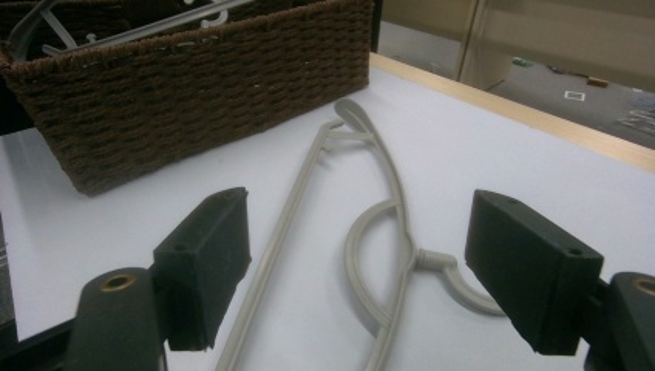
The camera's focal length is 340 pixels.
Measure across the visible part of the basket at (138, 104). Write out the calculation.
True size: about 36.5 cm
Edges: (34, 124), (367, 62)
Apparent size = sqrt((367 - 34)^2 + (124 - 62)^2) = 339 px
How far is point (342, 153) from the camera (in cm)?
36.0
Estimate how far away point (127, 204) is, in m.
0.302
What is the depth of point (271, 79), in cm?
37.3
